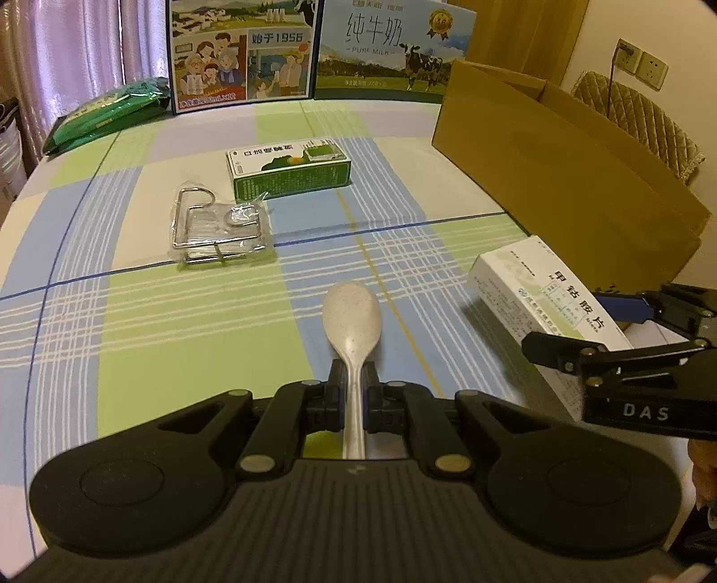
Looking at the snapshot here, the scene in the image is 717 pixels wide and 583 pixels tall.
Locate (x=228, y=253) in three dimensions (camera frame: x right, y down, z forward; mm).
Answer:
(-100, -27, 248)

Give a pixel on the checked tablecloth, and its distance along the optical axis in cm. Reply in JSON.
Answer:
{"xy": [135, 323], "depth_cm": 20.1}

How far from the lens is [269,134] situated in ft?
1.263

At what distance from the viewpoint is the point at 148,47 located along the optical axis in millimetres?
850

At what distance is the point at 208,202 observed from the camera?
0.892ft

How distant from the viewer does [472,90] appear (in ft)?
1.049

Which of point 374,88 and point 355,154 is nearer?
point 355,154

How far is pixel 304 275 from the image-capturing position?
9.92 inches

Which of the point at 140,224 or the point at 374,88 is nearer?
the point at 140,224

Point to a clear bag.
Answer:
(220, 229)

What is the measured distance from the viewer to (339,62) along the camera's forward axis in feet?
1.435

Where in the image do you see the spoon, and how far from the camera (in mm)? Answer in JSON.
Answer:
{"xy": [353, 321], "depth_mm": 171}

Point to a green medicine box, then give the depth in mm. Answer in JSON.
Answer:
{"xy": [289, 168], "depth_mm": 287}

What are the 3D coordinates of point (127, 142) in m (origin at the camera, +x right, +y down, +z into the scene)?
(-0.318, -0.200, 0.350)

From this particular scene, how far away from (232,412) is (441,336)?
0.177 metres

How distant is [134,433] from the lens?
6.0cm

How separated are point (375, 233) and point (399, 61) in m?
0.374

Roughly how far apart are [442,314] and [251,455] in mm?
203

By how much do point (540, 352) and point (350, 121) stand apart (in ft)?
1.309

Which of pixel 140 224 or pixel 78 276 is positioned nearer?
pixel 78 276

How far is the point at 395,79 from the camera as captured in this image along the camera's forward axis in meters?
0.489
